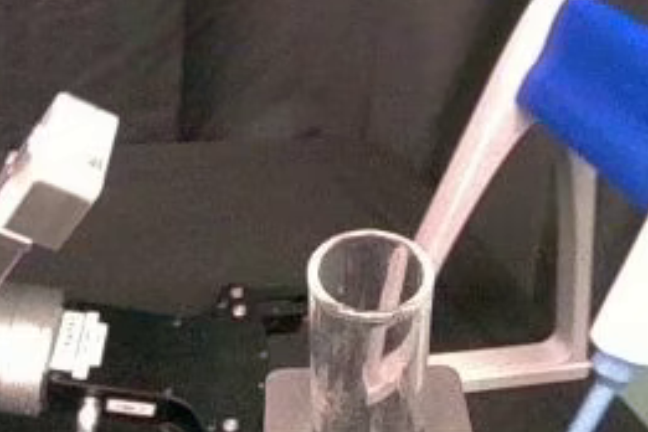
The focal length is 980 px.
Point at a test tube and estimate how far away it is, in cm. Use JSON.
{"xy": [371, 276], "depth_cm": 16.2}
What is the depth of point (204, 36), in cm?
86.4
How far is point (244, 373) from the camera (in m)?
0.442
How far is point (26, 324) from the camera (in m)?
0.422
